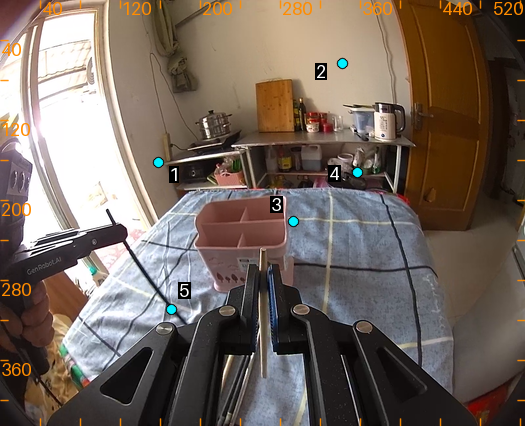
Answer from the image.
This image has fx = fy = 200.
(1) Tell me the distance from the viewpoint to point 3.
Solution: about 0.50 meters
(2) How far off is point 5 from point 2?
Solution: about 1.75 meters
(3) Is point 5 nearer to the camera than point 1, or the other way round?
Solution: point 5
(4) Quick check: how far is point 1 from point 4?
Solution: about 1.58 meters
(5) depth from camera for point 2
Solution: about 1.10 meters
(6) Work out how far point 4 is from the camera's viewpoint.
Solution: about 1.41 meters
